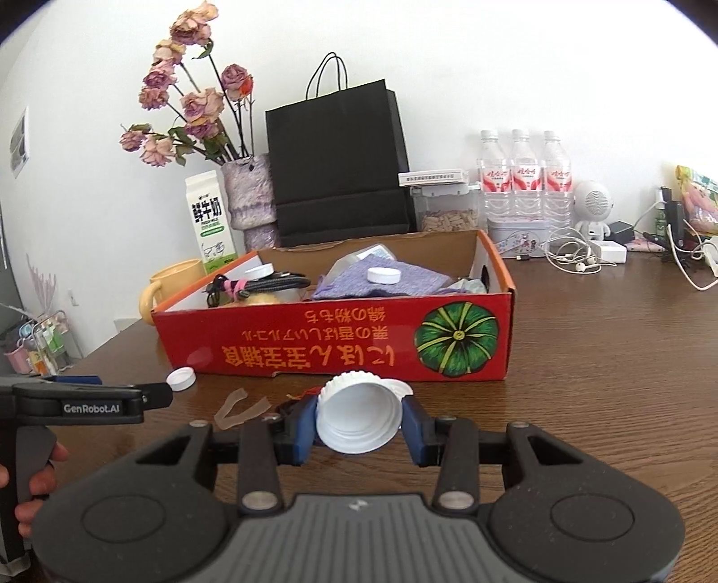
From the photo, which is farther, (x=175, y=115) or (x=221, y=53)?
(x=175, y=115)

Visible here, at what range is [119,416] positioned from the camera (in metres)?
0.16

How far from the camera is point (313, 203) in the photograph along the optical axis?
58.9 cm

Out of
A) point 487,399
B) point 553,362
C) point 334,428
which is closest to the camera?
point 334,428

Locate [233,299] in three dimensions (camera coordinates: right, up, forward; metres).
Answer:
(-0.127, 0.025, 0.320)

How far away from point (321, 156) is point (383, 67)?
24.8 centimetres

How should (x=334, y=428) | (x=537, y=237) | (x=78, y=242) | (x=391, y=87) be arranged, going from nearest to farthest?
(x=334, y=428) → (x=537, y=237) → (x=391, y=87) → (x=78, y=242)

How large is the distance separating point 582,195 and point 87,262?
165.6 cm

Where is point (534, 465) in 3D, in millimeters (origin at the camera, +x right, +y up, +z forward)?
(40, -33, 65)

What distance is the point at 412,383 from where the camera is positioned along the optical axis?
0.25 metres

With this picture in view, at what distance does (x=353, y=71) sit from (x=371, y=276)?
547 mm

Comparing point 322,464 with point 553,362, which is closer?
point 322,464

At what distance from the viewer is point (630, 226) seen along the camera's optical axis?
47.8 cm

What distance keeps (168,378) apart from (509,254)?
1.677 ft

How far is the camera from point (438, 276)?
313mm

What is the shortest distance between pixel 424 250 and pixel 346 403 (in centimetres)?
32.6

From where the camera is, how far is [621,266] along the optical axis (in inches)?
16.25

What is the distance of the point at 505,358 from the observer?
0.22 meters

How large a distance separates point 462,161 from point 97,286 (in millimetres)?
1403

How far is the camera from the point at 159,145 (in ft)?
1.62

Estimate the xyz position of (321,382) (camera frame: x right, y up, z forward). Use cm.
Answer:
(-3.1, -4.7, 26.4)

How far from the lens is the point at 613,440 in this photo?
0.503 ft

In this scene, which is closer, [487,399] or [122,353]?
[487,399]
